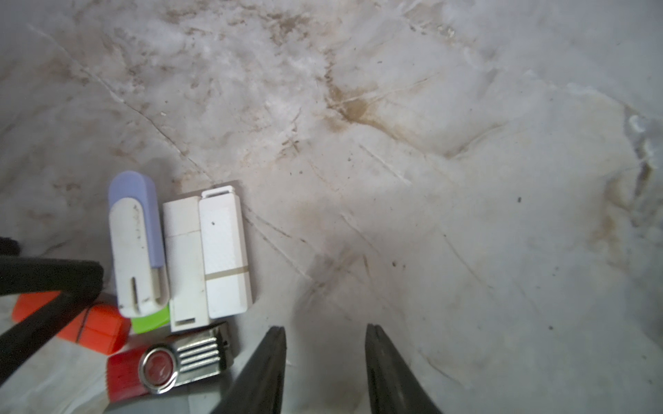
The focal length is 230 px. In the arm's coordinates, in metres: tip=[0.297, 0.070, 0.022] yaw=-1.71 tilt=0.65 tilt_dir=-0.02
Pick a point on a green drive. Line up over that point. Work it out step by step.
Green drive: at (151, 321)
Going straight down, the gripper lands at: (330, 329)
Gap right in the picture ≈ -0.079 m
Gap up in the picture ≈ 0.003 m
Picture right, in the arm's axes = (cos(yaw), sin(yaw)) = (cos(-1.71), sin(-1.71)) = (-0.139, -0.990)
Picture up, in the arm's axes = (-sin(yaw), cos(yaw)) = (0.990, -0.139)
Move = gap right · picture right + gap up · picture up = -0.079 · (-0.139, -0.990) + 0.003 · (0.990, -0.139) = (0.014, 0.078) m
Target = tip + move = (0.297, 0.070) + (0.014, 0.078) = (0.311, 0.148) m
Distance to move = √(0.014² + 0.078²) = 0.079 m
Lined up before moving (within 0.02 m)? 0.079 ≥ 0.02, so no
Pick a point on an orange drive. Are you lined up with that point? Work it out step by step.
Orange drive: at (94, 326)
Going straight down, the gripper lands at: (330, 329)
Gap right in the picture ≈ -0.104 m
Gap up in the picture ≈ 0.001 m
Picture right, in the arm's axes = (cos(yaw), sin(yaw)) = (cos(-1.71), sin(-1.71)) = (-0.139, -0.990)
Picture up, in the arm's axes = (-sin(yaw), cos(yaw)) = (0.990, -0.139)
Move = gap right · picture right + gap up · picture up = -0.104 · (-0.139, -0.990) + 0.001 · (0.990, -0.139) = (0.015, 0.103) m
Target = tip + move = (0.297, 0.070) + (0.015, 0.103) = (0.312, 0.173) m
Distance to move = √(0.015² + 0.103²) = 0.104 m
Lined up (within 0.02 m)? 0.104 ≥ 0.02, so no
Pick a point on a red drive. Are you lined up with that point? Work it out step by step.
Red drive: at (164, 366)
Going straight down, the gripper lands at: (330, 329)
Gap right in the picture ≈ -0.070 m
Gap up in the picture ≈ -0.013 m
Picture right, in the arm's axes = (cos(yaw), sin(yaw)) = (cos(-1.71), sin(-1.71)) = (-0.139, -0.990)
Picture up, in the arm's axes = (-sin(yaw), cos(yaw)) = (0.990, -0.139)
Move = gap right · picture right + gap up · picture up = -0.070 · (-0.139, -0.990) + (-0.013) · (0.990, -0.139) = (-0.003, 0.071) m
Target = tip + move = (0.297, 0.070) + (-0.003, 0.071) = (0.294, 0.141) m
Distance to move = √((-0.003)² + 0.071²) = 0.071 m
Lined up (within 0.02 m)? 0.071 ≥ 0.02, so no
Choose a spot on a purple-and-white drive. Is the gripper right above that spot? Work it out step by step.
Purple-and-white drive: at (137, 244)
Going straight down, the gripper lands at: (330, 329)
Gap right in the picture ≈ -0.081 m
Gap up in the picture ≈ 0.035 m
Picture right, in the arm's axes = (cos(yaw), sin(yaw)) = (cos(-1.71), sin(-1.71)) = (-0.139, -0.990)
Picture up, in the arm's axes = (-sin(yaw), cos(yaw)) = (0.990, -0.139)
Move = gap right · picture right + gap up · picture up = -0.081 · (-0.139, -0.990) + 0.035 · (0.990, -0.139) = (0.046, 0.075) m
Target = tip + move = (0.297, 0.070) + (0.046, 0.075) = (0.343, 0.145) m
Distance to move = √(0.046² + 0.075²) = 0.088 m
Lined up (within 0.02 m)? 0.088 ≥ 0.02, so no
